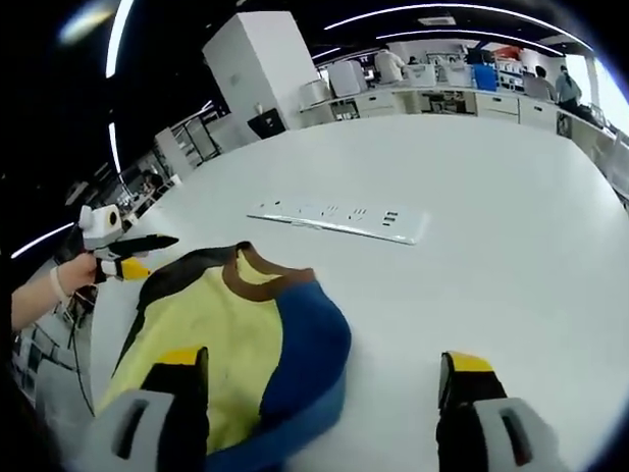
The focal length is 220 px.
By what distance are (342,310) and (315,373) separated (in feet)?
0.220

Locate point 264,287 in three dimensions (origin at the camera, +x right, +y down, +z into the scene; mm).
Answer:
(-50, 52, 208)

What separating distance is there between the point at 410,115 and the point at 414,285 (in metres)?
0.675

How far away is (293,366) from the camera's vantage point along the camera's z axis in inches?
5.08

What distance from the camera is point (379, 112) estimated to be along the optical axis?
5.865 feet

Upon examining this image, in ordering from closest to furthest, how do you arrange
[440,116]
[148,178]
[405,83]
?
[440,116] < [405,83] < [148,178]

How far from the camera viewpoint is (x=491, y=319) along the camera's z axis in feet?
0.366

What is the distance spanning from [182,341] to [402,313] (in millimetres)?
233

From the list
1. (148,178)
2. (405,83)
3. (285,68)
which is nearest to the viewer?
(405,83)

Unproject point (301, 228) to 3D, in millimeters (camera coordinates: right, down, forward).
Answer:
(-18, -9, 287)

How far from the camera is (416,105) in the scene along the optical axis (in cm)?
215.9

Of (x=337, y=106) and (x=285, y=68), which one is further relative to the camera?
(x=337, y=106)

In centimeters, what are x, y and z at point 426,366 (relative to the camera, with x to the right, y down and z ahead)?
(7.5, 8.7, 11.1)

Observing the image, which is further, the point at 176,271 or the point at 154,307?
the point at 176,271

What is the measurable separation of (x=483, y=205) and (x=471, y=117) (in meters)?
0.517

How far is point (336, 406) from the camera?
0.099 meters

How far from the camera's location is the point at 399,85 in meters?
1.710

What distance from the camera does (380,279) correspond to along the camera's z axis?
0.182 m

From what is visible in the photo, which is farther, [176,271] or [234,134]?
[234,134]

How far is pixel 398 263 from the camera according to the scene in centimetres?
18.8

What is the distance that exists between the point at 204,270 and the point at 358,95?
84.32 inches

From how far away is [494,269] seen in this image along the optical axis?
13.9cm

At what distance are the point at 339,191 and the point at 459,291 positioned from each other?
0.761 ft
